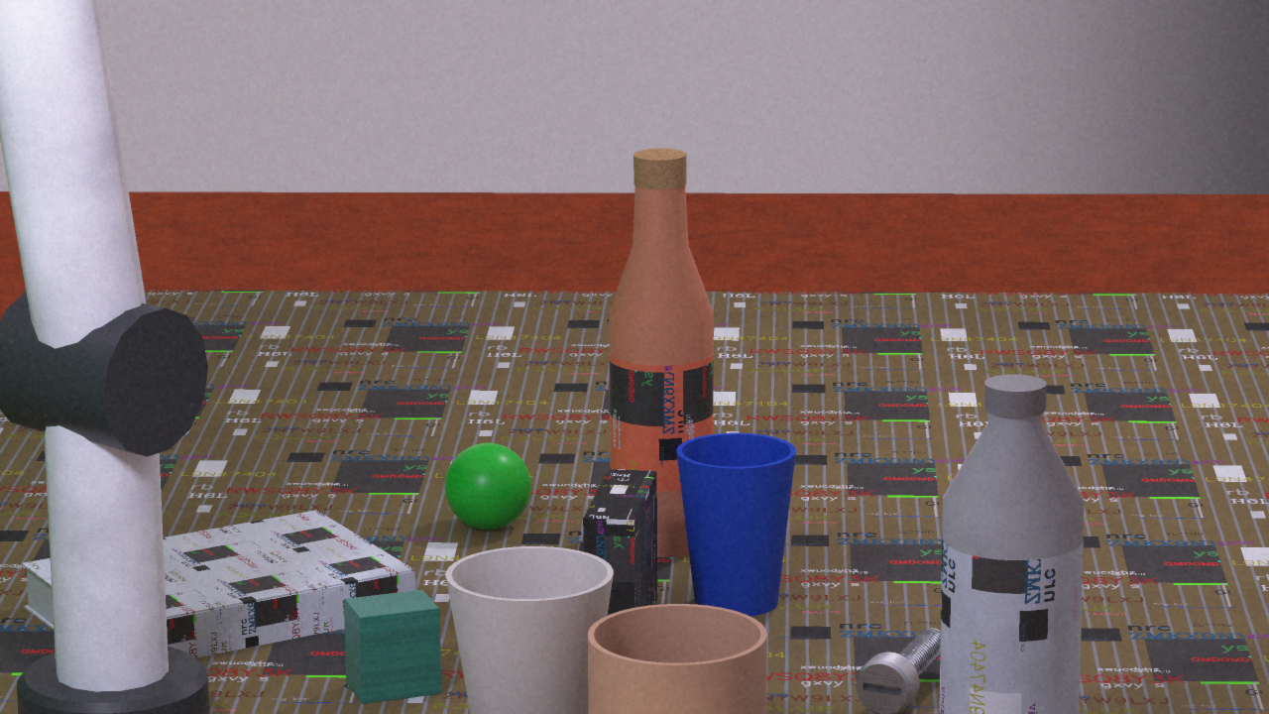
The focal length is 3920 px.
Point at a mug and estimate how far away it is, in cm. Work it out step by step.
Pixel: (677, 661)
Edge pixels: (588, 658), (766, 658)
Size in the image = 766 - 588 = 178 px
Actual size ≈ 8.5 cm
Distance from the camera = focal length × actual size / size in the image = 3920 × 8.5 / 178 = 187.2 cm
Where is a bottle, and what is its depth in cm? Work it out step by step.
Pixel: (1011, 566)
Edge pixels: (942, 543), (1082, 546)
Size in the image = √((1082 - 942)² + (546 - 543)²) = 140 px
Actual size ≈ 6.8 cm
Distance from the camera = focal length × actual size / size in the image = 3920 × 6.8 / 140 = 190.4 cm
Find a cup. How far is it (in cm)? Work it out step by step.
Pixel: (737, 518)
Edge pixels: (684, 516), (786, 529)
Size in the image = √((786 - 684)² + (529 - 516)²) = 103 px
Actual size ≈ 5.7 cm
Distance from the camera = focal length × actual size / size in the image = 3920 × 5.7 / 103 = 216.9 cm
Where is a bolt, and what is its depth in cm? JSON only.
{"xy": [897, 674], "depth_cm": 200.4}
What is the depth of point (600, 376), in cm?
262.1
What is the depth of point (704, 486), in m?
2.137
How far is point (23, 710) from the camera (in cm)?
196.7
